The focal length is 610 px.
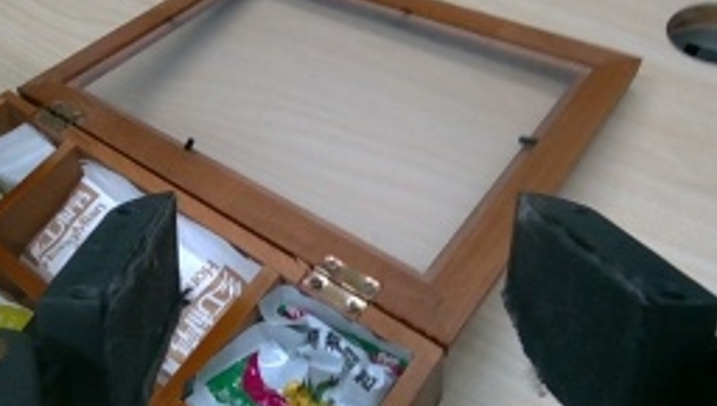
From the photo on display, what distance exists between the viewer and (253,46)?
375 mm

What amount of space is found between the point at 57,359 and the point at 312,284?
15.4cm

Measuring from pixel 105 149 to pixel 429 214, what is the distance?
0.504ft

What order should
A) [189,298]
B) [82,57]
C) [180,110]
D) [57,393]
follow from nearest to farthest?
1. [57,393]
2. [189,298]
3. [82,57]
4. [180,110]

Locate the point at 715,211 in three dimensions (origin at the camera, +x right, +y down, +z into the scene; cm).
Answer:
(15.3, 0.3, 28.0)

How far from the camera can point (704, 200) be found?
28.5 cm

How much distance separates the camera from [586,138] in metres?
0.274

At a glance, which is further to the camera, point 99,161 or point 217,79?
point 217,79

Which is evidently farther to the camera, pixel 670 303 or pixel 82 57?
pixel 82 57

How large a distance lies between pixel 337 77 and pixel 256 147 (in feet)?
0.215

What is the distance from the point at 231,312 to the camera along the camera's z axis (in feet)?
0.704

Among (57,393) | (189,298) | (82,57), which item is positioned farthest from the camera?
(82,57)

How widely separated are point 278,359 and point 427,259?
0.094 m

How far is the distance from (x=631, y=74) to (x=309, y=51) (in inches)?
6.82

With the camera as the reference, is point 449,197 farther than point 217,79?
No

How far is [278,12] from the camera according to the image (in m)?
0.391

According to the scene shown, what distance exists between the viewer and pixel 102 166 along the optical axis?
10.49 inches

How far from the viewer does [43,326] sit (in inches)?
2.56

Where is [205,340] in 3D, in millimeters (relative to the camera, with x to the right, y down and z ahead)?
(-54, 48, 209)

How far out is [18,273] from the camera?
232 millimetres

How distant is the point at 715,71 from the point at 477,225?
0.581 feet

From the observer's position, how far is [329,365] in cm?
20.9

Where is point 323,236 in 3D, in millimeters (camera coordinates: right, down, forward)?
(-14, 13, 235)
